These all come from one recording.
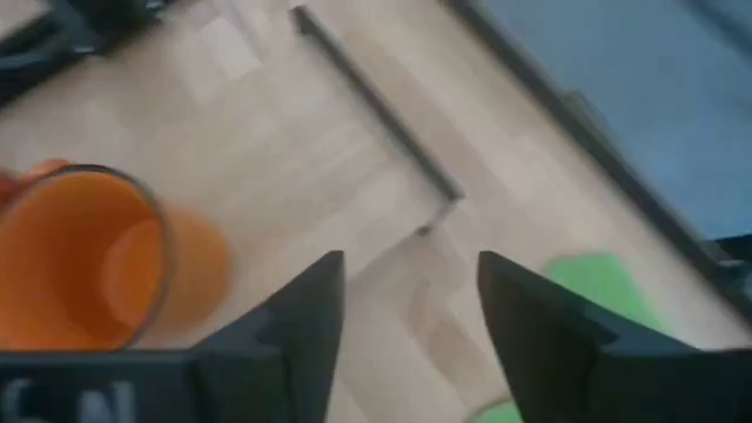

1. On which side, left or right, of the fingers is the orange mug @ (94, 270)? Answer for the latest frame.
Left.
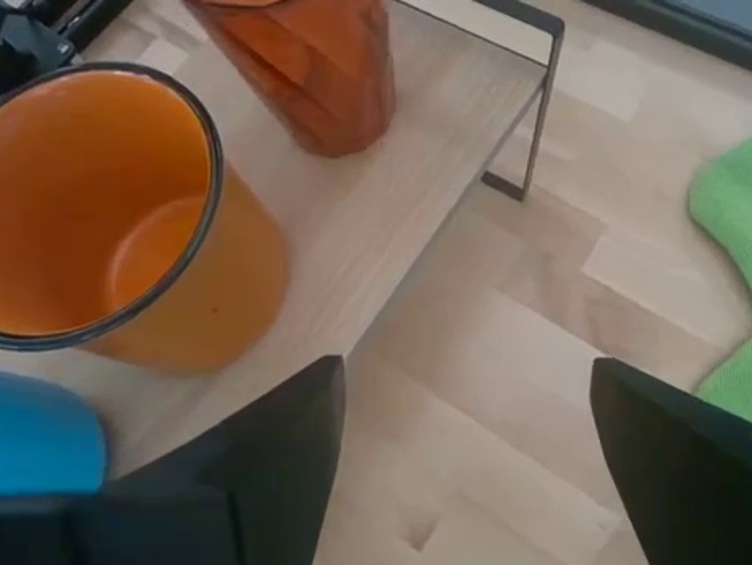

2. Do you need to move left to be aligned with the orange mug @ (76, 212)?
Yes.
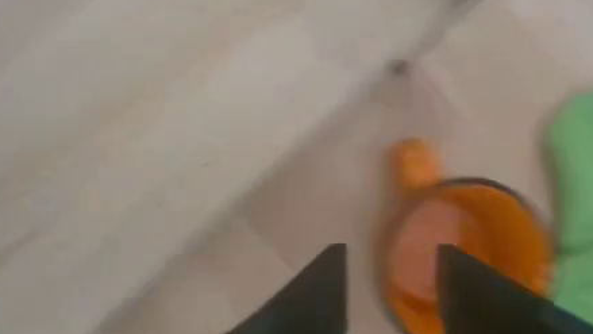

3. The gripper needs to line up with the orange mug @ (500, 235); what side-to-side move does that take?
Right 0.097 m.
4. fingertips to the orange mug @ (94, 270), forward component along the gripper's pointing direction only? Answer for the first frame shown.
Approximately 0.136 m.
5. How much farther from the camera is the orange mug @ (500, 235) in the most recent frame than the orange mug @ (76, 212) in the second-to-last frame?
0.095 m.
